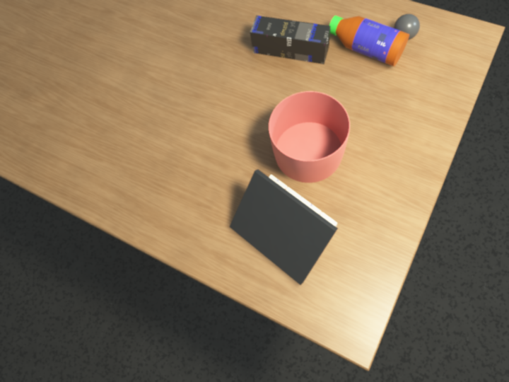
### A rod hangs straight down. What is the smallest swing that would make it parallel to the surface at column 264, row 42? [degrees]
0°.

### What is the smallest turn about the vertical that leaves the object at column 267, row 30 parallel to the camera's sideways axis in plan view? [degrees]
16°.

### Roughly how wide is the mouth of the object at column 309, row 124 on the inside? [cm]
11.3 cm.

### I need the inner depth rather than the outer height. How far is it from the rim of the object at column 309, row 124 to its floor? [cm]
8.0 cm.

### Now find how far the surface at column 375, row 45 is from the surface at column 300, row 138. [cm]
19.7 cm.

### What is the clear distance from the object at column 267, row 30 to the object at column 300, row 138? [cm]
11.8 cm.

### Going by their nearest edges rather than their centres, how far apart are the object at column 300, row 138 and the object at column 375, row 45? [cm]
14.4 cm.

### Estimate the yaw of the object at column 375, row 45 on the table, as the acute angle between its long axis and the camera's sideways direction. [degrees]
32°.

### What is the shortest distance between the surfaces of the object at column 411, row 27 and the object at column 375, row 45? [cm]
0.6 cm.

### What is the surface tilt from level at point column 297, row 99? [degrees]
89°.

